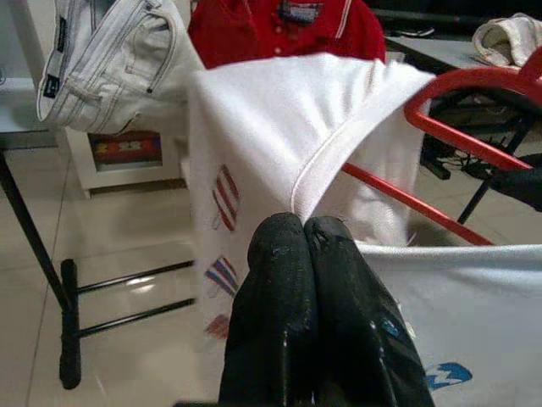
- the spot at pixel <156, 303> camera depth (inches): 36.5
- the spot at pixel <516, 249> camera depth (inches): 5.8
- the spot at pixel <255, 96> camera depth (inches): 6.9
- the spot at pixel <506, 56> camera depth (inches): 27.6
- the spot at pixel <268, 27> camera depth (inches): 25.9
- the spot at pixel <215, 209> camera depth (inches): 8.8
